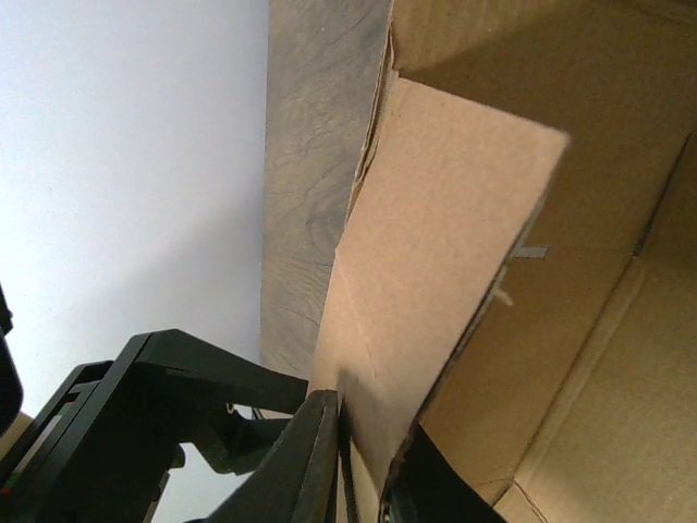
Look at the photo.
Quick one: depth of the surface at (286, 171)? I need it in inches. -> The camera is 20.4 inches from the surface at (286, 171).
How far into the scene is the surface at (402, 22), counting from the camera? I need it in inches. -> Maybe 3.8 inches.
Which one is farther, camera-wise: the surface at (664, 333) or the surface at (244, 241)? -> My answer is the surface at (244, 241).
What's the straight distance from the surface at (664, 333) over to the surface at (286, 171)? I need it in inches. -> About 17.5 inches apart.
